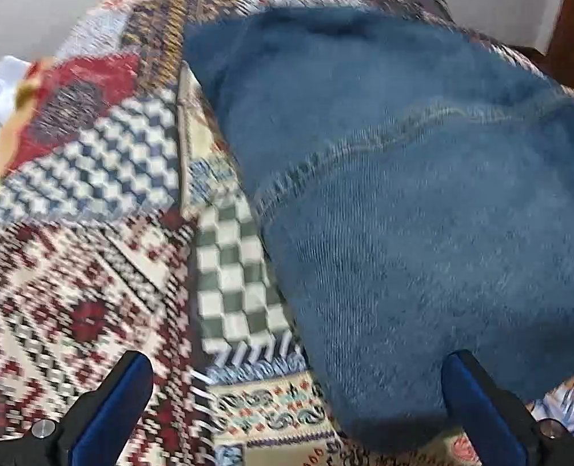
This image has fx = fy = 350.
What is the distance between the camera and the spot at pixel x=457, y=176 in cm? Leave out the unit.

14.3

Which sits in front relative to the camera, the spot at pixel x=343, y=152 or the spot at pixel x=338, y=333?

spot at pixel x=338, y=333

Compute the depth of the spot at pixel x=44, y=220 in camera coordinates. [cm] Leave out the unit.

25.6

